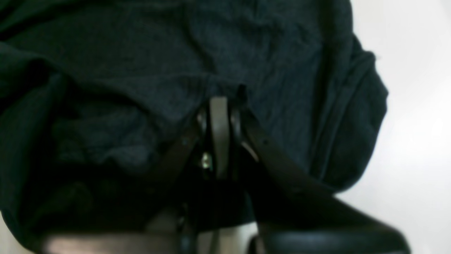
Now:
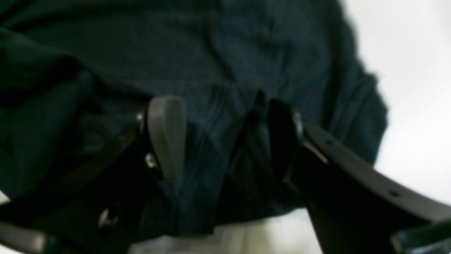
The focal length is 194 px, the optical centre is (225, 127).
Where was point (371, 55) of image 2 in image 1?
[365, 35]
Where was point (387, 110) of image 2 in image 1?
[386, 93]
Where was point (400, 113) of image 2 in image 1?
[399, 98]
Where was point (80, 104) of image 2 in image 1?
[49, 107]
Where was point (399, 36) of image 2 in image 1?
[395, 12]
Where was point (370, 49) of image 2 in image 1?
[363, 29]
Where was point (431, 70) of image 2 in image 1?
[432, 48]
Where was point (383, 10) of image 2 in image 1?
out of view
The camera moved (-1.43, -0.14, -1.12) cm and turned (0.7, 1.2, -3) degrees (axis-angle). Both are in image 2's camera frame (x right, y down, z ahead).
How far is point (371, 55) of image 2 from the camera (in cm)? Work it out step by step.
Match in image 1: (365, 35)
Lens distortion: small
With the camera's turn undone = (365, 35) rotated by (-0.7, -1.2, 3) degrees = (363, 46)
Shift in y = 46 − 55 = -9 px, too small to triangulate
Estimated depth ≈ 13.4 cm
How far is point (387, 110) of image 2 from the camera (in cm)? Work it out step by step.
Match in image 1: (386, 93)
Lens distortion: small
With the camera's turn undone = (386, 93) rotated by (-0.7, -1.2, 3) degrees = (380, 104)
Shift in x = 380 − 387 = -7 px, too small to triangulate
Estimated depth ≈ 12.1 cm
